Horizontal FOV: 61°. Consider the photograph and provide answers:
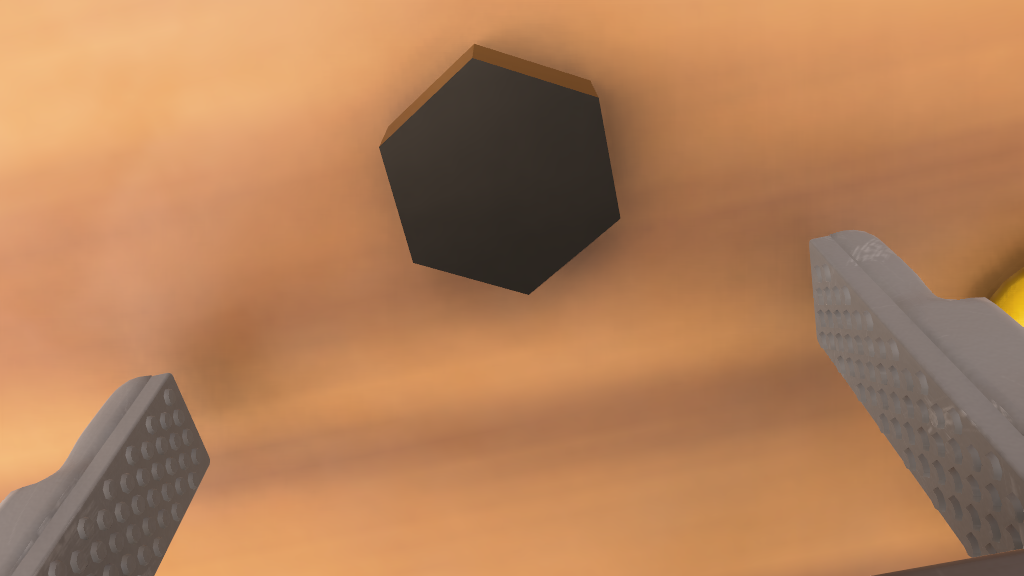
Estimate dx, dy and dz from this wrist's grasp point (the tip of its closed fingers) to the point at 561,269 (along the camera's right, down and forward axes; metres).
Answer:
(0.012, -0.015, 0.006)

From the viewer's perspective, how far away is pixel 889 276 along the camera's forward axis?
125 millimetres

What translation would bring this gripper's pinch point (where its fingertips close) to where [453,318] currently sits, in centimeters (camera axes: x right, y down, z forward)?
(-0.8, -0.6, 1.0)

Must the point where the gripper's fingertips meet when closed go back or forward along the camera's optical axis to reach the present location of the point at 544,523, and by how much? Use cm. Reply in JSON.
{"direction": "forward", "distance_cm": 3.0}

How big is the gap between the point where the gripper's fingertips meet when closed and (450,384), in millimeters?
19

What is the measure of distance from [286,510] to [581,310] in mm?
75

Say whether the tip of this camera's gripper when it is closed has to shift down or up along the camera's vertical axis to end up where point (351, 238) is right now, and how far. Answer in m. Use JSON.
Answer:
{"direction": "up", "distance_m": 0.021}

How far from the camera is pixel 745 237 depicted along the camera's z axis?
0.512 ft

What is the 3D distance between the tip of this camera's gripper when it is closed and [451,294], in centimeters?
1.5

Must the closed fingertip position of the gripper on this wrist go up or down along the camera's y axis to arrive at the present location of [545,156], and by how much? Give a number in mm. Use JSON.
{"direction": "up", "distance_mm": 32}

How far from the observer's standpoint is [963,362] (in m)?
0.10

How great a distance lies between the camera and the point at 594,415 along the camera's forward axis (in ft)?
0.56

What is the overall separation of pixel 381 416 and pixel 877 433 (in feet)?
0.33

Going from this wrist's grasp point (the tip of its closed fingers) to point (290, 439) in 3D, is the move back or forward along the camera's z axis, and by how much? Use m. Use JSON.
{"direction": "forward", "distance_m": 0.020}

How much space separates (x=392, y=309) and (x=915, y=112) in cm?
9.8

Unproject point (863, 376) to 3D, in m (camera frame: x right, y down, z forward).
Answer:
(0.052, 0.013, 0.129)

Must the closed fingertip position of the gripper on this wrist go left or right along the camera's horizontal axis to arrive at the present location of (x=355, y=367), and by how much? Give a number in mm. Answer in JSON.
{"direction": "left", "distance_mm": 27}

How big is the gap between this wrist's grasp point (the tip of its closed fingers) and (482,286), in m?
0.01

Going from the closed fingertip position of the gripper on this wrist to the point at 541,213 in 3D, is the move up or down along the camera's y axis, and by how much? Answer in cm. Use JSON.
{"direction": "up", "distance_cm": 2.4}

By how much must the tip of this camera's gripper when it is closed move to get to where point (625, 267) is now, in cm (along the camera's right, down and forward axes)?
(2.4, -1.6, 0.6)
